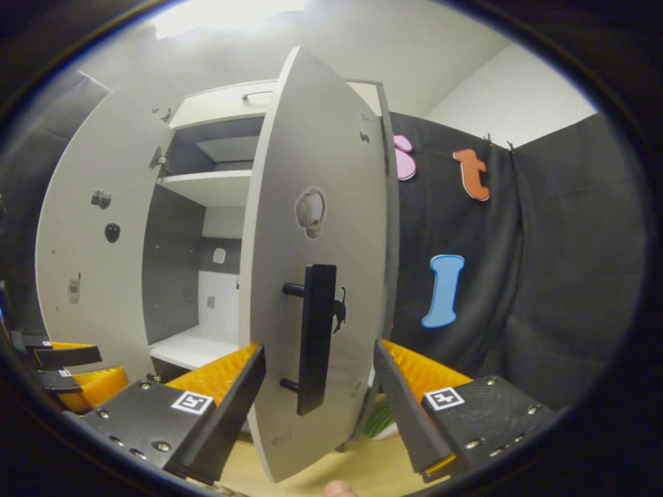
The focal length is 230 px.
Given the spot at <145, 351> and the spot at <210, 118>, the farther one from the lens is the spot at <210, 118>.
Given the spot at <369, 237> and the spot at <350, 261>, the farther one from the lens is the spot at <369, 237>.
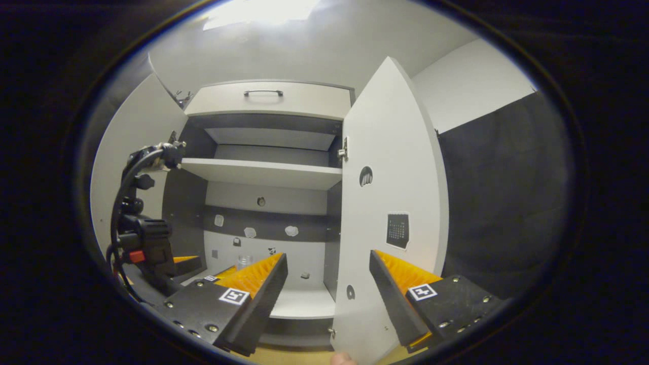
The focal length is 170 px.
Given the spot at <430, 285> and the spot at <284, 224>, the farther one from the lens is the spot at <284, 224>.
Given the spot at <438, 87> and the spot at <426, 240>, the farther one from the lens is the spot at <438, 87>.
